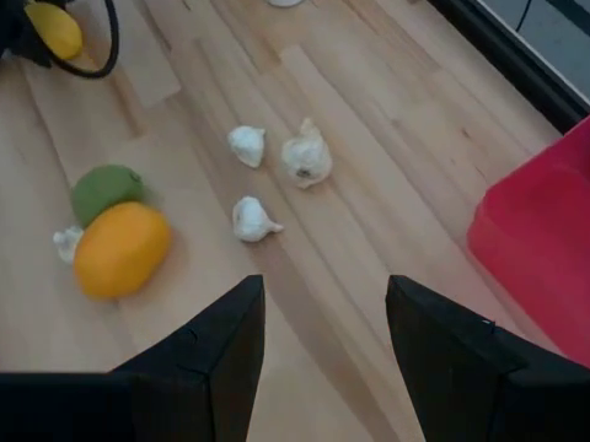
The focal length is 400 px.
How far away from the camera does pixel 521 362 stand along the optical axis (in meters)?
0.061

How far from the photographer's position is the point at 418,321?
0.278 feet

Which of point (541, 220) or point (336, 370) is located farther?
point (541, 220)

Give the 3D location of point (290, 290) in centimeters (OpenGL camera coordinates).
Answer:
(-0.3, -5.4, -31.1)

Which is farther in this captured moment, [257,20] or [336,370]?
[257,20]

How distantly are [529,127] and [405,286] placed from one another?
310 mm

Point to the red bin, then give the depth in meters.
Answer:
[584, 233], 0.301 meters

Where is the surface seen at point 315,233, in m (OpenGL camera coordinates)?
(0.016, -0.010, -0.324)

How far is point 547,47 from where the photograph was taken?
136.2 cm

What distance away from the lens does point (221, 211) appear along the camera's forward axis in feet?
1.114

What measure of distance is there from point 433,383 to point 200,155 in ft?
1.038

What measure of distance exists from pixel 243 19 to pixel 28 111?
23.6 cm

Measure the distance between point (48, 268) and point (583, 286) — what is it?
42.3cm

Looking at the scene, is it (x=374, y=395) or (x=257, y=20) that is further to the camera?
(x=257, y=20)

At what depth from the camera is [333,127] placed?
14.01 inches

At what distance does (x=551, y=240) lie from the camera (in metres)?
0.302

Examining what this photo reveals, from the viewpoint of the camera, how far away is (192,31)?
411mm

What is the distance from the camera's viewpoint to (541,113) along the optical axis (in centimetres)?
34.0
